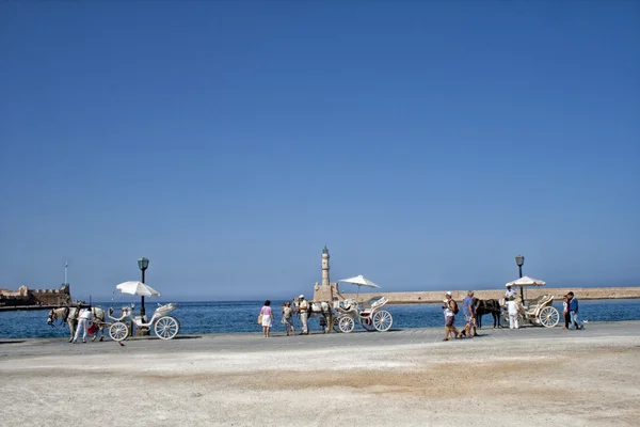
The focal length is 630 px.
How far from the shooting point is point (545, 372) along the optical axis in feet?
40.0

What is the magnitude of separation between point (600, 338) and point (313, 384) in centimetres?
1142

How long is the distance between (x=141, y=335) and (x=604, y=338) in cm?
1654

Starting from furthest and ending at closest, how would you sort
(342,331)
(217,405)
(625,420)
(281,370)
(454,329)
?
1. (342,331)
2. (454,329)
3. (281,370)
4. (217,405)
5. (625,420)

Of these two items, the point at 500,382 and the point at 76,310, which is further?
the point at 76,310

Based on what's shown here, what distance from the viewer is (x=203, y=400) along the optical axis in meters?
10.1

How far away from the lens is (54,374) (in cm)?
1355

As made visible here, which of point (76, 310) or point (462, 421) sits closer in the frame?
point (462, 421)

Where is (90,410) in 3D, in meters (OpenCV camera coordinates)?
(-3.49, 2.99, 9.58)

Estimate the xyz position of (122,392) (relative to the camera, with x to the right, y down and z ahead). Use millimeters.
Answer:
(-3461, 3125, 11023)

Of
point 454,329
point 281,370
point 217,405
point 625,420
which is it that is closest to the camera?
point 625,420

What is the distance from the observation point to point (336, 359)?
49.8 ft

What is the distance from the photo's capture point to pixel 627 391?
33.1 ft

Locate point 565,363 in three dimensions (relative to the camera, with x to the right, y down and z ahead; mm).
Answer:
(5181, 3158, 13281)

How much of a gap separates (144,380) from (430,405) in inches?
232

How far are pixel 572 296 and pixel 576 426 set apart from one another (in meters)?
17.1

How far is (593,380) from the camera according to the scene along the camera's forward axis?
36.5 ft

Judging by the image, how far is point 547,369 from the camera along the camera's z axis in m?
12.4

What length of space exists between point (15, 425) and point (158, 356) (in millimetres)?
8429

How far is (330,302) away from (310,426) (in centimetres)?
1770

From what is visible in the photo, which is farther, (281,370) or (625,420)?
(281,370)

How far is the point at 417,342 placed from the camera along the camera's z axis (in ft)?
64.8

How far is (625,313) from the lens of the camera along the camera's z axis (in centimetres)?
6091
